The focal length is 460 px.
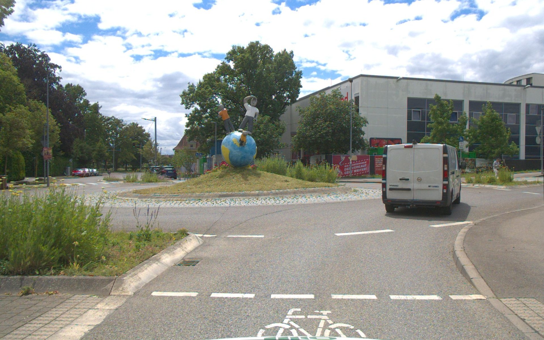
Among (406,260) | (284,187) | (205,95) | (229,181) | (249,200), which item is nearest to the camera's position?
(406,260)

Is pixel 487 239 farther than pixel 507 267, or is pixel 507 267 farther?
pixel 487 239

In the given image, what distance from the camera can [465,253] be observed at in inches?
274

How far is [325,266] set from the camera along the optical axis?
22.3 feet

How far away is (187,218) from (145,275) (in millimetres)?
6400

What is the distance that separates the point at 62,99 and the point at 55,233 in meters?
81.1

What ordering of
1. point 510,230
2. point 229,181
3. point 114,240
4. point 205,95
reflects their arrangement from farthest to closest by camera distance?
point 205,95 → point 229,181 → point 510,230 → point 114,240

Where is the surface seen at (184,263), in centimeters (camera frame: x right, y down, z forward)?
(-143, 143, 714)

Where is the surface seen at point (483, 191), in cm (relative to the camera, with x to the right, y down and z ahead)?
(992, 112, 2195)

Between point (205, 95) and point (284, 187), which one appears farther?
point (205, 95)

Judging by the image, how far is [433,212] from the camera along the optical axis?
13209 millimetres

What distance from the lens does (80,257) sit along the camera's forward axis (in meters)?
6.41

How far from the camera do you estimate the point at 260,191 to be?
61.0 feet

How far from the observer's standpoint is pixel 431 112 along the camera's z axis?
142ft

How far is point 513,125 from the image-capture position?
5442cm

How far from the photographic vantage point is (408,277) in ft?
20.0

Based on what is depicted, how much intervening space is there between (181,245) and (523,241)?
19.3ft

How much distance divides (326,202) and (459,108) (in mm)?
41019

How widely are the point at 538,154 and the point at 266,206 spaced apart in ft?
169

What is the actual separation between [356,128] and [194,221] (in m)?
31.3

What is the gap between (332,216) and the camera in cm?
1262

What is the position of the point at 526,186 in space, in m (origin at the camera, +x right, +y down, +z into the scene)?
(13.73, 1.02, 25.16)

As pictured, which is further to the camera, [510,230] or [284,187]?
[284,187]
